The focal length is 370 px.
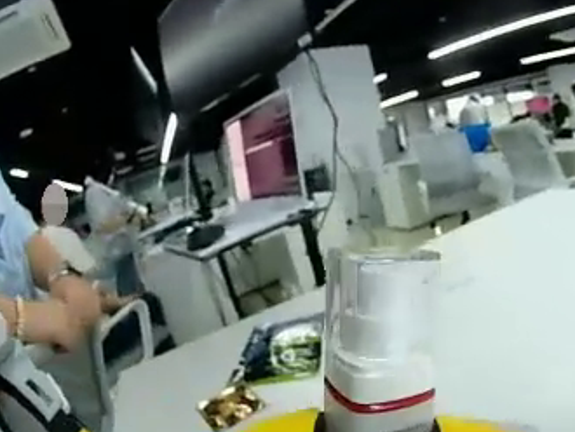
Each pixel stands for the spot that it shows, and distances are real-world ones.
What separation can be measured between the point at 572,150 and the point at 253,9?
7.195 ft

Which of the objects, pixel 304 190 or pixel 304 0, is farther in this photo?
pixel 304 190

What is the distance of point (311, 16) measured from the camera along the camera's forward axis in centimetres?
56.1

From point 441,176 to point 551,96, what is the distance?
3.164m

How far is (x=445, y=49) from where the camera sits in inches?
179.16

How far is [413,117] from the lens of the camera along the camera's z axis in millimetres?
4896

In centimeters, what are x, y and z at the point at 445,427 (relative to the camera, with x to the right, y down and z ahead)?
(4.0, 5.8, 8.2)

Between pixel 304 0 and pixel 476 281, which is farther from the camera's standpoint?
pixel 304 0

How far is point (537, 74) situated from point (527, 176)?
373.7 cm

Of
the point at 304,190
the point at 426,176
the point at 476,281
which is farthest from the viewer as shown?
the point at 426,176

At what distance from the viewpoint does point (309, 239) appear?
3.029ft

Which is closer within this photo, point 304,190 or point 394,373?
point 394,373

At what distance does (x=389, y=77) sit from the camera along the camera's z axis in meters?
4.870

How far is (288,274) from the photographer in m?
2.125

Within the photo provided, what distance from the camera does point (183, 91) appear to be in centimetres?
96.7

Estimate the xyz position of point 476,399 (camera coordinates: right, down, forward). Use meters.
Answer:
(0.148, 0.150, 0.243)

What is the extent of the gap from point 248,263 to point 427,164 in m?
1.511

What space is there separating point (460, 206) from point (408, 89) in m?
2.952

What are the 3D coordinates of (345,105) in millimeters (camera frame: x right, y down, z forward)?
(708, -1441, 4596)

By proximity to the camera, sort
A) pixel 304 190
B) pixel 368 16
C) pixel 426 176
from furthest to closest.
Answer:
1. pixel 368 16
2. pixel 426 176
3. pixel 304 190

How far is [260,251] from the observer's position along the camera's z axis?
2269 millimetres

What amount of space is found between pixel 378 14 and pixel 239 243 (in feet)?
13.953

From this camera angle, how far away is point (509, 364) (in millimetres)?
268
